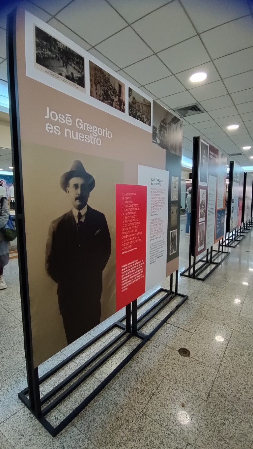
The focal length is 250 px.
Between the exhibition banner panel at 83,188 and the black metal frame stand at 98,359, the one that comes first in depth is the exhibition banner panel.
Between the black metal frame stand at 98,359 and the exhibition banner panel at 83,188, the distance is 1.54 metres.
